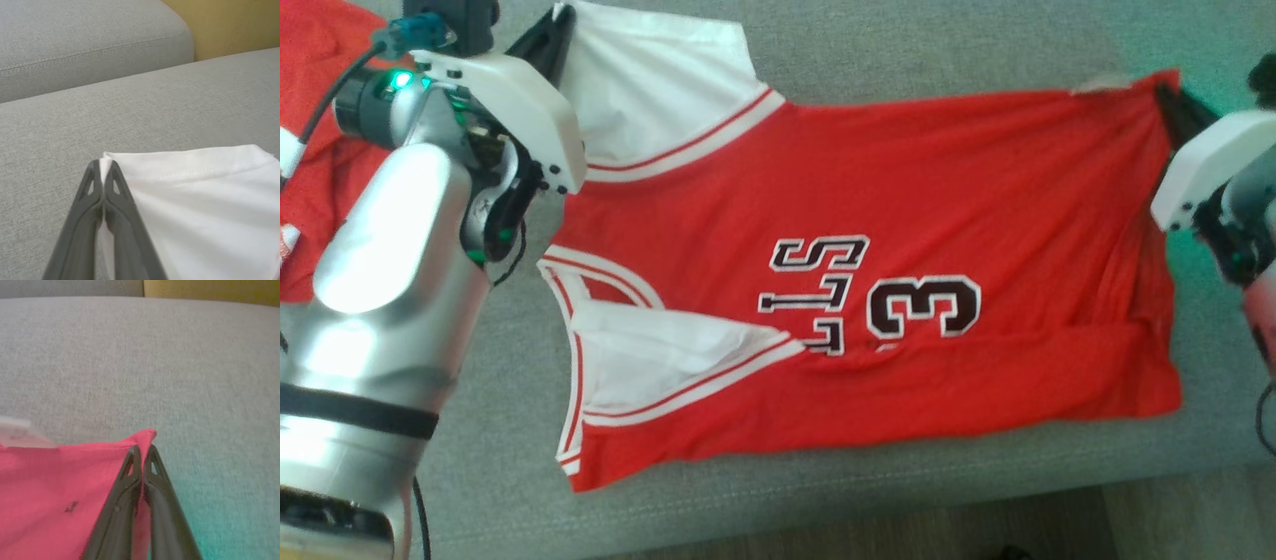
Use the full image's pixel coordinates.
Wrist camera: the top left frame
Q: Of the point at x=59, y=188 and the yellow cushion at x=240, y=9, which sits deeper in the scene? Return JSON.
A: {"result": "yellow cushion at x=240, y=9"}
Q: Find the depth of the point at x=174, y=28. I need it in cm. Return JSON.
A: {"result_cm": 49.2}
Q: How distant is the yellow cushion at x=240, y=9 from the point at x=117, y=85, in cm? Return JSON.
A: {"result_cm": 36.9}
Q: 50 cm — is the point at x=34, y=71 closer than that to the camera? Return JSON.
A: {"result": true}
